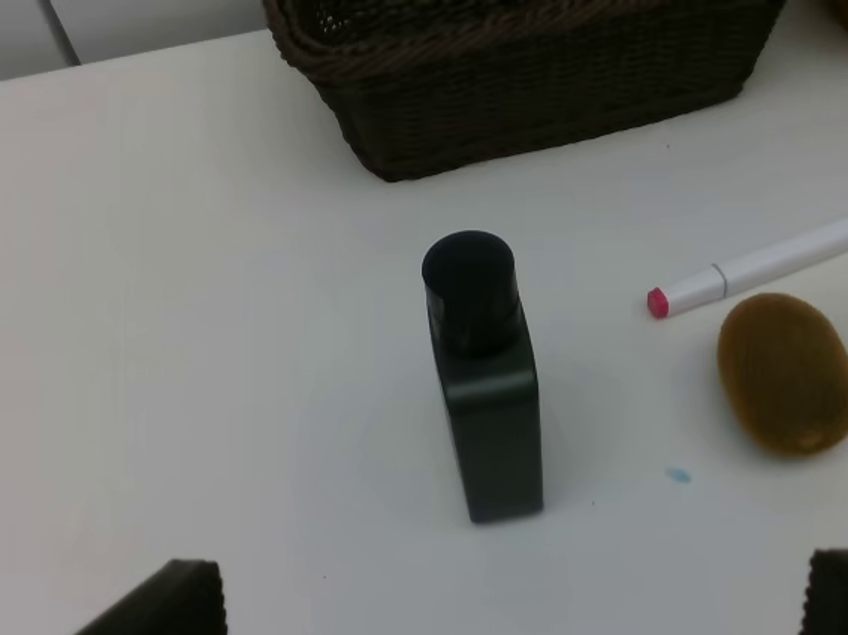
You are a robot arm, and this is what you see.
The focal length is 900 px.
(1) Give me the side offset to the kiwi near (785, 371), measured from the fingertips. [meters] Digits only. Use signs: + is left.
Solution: -0.128
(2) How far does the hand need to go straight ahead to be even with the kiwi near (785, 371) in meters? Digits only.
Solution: 0.260
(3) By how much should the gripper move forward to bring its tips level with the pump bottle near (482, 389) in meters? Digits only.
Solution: 0.189
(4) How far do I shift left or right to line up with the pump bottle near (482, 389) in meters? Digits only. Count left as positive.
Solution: 0.004
